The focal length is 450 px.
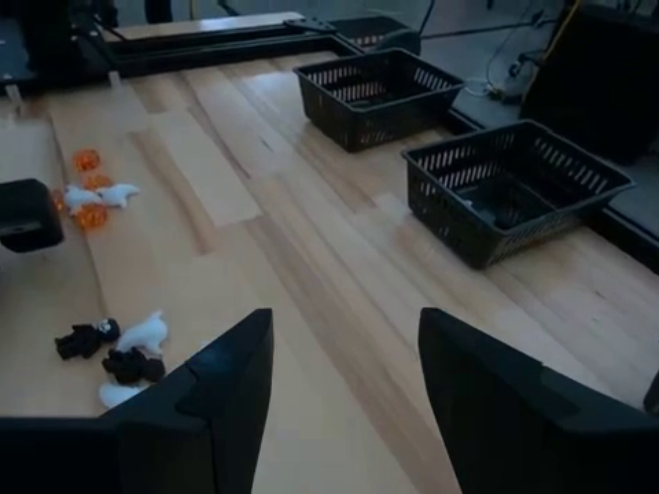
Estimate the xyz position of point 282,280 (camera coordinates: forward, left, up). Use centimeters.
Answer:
(31.8, 3.4, -2.4)

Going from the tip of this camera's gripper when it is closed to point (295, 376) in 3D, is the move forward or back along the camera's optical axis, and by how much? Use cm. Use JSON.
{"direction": "forward", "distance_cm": 15.4}

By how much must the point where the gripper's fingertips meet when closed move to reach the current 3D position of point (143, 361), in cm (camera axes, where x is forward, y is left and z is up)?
(13.9, 11.0, -4.6)

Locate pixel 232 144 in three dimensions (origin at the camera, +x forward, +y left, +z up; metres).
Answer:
(0.444, 0.097, 0.102)

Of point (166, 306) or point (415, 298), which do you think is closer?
point (166, 306)

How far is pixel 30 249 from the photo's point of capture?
0.959ft

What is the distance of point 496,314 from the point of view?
31.8 cm

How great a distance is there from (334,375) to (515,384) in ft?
0.683

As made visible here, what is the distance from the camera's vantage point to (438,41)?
10.104 feet

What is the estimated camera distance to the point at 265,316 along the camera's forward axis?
99mm

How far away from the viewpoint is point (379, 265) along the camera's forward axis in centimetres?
34.1

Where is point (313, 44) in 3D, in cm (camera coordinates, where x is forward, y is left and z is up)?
(64.1, 2.3, 29.0)

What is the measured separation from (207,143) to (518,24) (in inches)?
148.96

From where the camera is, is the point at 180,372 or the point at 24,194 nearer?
the point at 180,372

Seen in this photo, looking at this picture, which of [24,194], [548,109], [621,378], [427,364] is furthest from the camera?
[548,109]

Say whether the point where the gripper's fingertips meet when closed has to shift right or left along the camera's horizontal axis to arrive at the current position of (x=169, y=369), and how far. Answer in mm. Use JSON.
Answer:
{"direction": "left", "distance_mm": 98}

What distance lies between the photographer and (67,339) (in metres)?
0.252

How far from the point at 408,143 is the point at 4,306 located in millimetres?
388

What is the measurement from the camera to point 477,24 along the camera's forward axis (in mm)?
3471

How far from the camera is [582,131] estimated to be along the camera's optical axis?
2122mm

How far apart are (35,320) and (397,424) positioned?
0.753 ft

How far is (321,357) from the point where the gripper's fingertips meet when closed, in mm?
173

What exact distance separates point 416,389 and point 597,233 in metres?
0.242

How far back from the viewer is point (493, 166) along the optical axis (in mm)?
432

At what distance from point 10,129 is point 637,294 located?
574 millimetres

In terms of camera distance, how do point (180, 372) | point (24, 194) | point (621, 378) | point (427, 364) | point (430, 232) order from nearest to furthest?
point (180, 372) → point (427, 364) → point (24, 194) → point (621, 378) → point (430, 232)

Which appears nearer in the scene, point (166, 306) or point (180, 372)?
point (180, 372)
